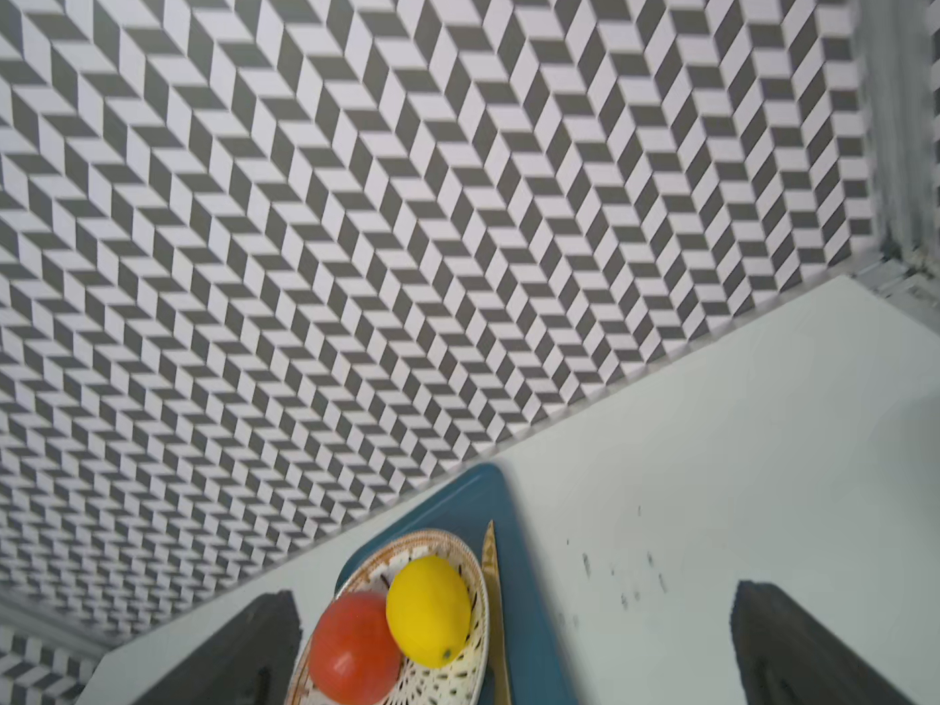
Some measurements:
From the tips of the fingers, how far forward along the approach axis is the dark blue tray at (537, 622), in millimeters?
approx. 155 mm

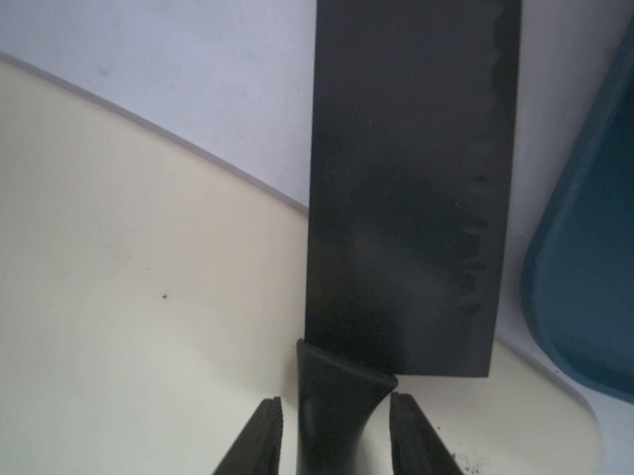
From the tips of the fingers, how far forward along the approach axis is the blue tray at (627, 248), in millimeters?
approx. 26 mm

